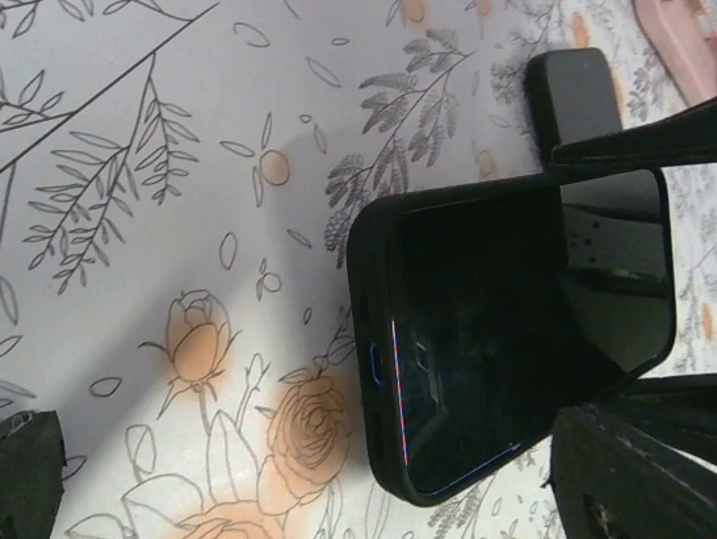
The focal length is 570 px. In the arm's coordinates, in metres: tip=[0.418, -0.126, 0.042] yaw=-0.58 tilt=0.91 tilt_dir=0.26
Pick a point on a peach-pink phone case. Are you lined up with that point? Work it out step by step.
Peach-pink phone case: pixel (675, 23)
Going straight down, the gripper lands at: (205, 422)
Error right in the picture: about 0.357 m
Error up in the picture: about 0.225 m
Picture right, in the arm's axes = (cos(yaw), sin(yaw)) = (cos(-0.58), sin(-0.58)) = (0.836, -0.548)
Picture up, in the arm's axes = (-sin(yaw), cos(yaw)) = (0.548, 0.836)
Move = error right * picture right + error up * picture up = 0.357 * (0.836, -0.548) + 0.225 * (0.548, 0.836) = (0.422, -0.008) m
Target = tip + move = (0.418, -0.126) + (0.422, -0.008) = (0.840, -0.134) m
Length of the move = sqrt(0.422^2 + (-0.008)^2) = 0.422 m
Lined up (within 0.02 m)? 0.422 >= 0.02, so no
